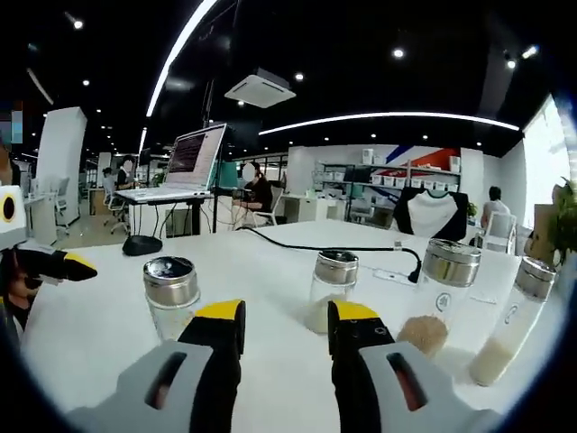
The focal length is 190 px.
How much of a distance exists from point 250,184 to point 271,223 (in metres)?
0.565

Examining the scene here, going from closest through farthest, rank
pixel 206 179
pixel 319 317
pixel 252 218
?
pixel 319 317
pixel 206 179
pixel 252 218

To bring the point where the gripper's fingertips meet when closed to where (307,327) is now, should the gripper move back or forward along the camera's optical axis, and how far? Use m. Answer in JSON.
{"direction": "forward", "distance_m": 0.063}

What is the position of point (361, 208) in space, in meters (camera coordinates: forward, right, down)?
(3.801, 1.585, -0.155)

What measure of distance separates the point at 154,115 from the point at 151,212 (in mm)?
3894

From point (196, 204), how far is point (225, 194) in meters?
1.441

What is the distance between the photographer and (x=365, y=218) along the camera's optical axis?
4083 millimetres

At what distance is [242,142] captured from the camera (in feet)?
5.744

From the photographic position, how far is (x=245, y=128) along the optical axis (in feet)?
5.734

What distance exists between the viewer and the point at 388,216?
4207mm

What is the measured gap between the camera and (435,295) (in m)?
0.102

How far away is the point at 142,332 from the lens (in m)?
0.127

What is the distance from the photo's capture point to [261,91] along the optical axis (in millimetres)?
2610

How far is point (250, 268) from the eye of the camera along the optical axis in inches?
13.57

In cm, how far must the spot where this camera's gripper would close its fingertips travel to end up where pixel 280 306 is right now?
12.3

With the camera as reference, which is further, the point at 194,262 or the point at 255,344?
the point at 194,262

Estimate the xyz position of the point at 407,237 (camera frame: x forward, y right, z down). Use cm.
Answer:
(71.9, 53.7, 9.5)

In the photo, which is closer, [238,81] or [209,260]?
[209,260]

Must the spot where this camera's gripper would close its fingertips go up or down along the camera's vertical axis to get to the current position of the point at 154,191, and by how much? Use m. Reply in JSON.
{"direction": "up", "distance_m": 0.134}

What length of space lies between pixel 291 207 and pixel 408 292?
379.4 cm

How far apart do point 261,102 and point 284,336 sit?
366.5 cm

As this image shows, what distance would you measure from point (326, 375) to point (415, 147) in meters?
5.554

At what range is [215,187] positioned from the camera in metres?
1.678

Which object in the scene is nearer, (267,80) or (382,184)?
(267,80)

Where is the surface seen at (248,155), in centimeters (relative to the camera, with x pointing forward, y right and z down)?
(577.7, -122.2, -193.0)

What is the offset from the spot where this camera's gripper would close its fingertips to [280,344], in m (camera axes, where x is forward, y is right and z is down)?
(0.033, -0.017, 0.074)

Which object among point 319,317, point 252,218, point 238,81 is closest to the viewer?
point 319,317
